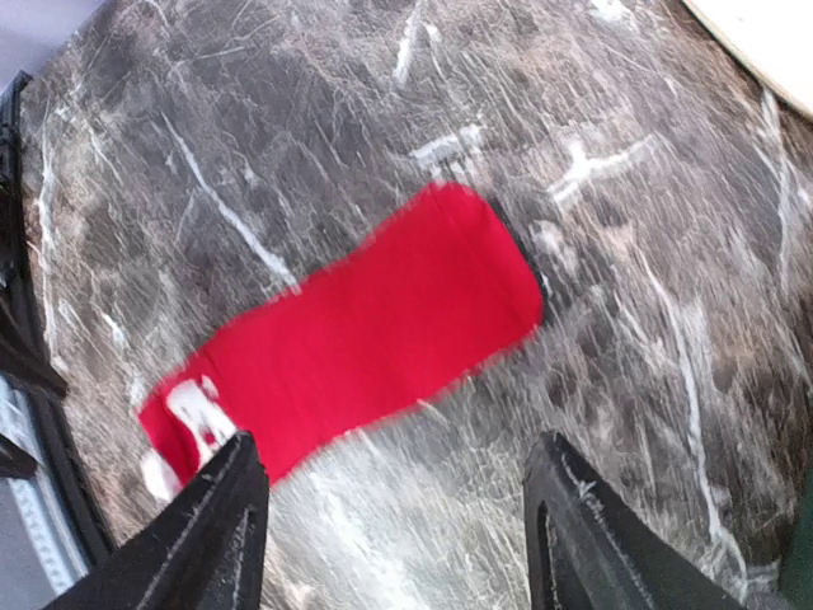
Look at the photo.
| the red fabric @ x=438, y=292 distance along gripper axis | 11.4 cm. |
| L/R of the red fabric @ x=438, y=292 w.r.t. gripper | Right. |
